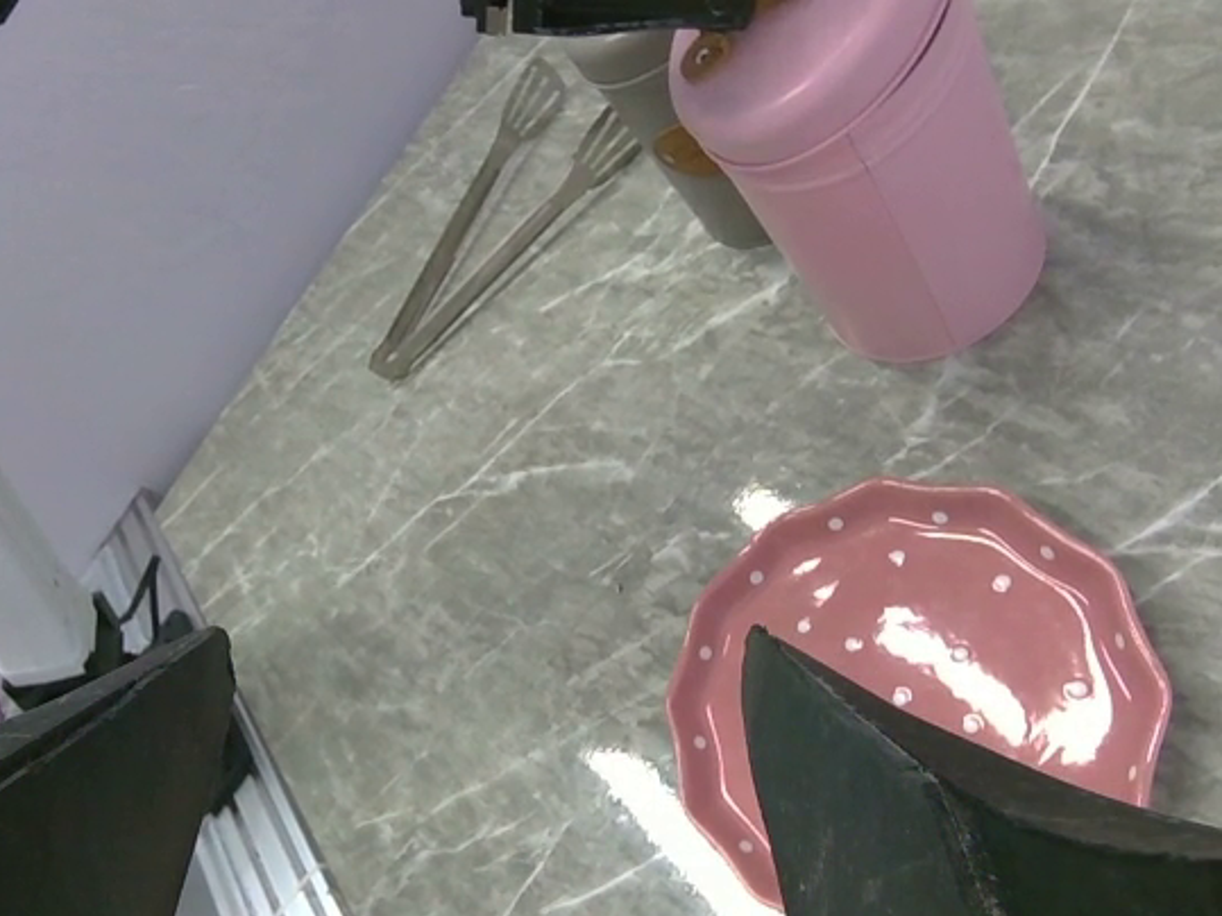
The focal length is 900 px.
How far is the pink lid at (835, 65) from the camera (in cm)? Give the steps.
True span: about 9.0 cm
Edge pixels: (678, 112), (930, 37)
Span in the image = sqrt((930 - 678)^2 + (112 - 37)^2) = 263 px
Depth = focal length * true span / span in the image = 900 * 9.0 / 263 = 30.8 cm
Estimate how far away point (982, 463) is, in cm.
39.8
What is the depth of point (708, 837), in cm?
39.2
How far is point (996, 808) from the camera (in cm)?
7.6
